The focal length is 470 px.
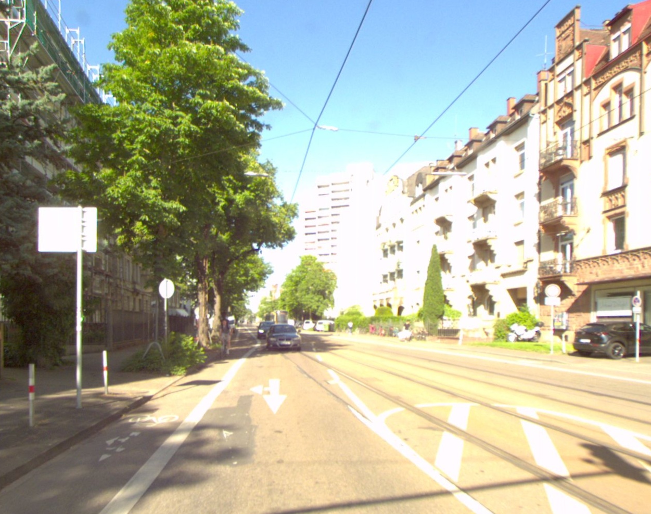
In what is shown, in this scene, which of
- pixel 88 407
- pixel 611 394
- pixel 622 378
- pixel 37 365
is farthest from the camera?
pixel 622 378

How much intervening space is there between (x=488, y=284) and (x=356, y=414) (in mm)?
31849

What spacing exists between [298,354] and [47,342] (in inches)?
476

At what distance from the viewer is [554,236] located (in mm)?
32226

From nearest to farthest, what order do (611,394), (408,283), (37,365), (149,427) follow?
1. (149,427)
2. (611,394)
3. (37,365)
4. (408,283)

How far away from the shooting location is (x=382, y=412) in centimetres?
829

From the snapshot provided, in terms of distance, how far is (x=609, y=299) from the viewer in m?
27.2

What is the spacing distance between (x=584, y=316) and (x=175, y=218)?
24.6 meters

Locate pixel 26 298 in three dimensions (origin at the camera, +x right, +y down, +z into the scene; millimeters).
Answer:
(-8692, 1175, 12958)

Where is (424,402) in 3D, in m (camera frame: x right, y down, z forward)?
(1.95, 2.92, 9.33)

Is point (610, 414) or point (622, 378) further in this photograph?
point (622, 378)

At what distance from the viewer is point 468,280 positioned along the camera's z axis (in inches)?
1717

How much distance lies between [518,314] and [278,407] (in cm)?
2681

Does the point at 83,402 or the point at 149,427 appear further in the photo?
the point at 83,402

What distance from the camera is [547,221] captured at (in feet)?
104

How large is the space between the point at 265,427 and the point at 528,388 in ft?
24.1

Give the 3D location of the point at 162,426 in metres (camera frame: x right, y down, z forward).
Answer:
(-2.75, 2.82, 7.40)

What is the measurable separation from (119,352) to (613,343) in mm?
21404

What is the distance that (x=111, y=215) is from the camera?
43.7 ft

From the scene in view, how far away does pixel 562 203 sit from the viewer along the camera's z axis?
32.4 meters

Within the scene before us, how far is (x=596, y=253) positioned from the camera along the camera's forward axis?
28.6 metres

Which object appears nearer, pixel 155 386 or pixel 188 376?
pixel 155 386

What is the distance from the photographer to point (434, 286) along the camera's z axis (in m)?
37.7
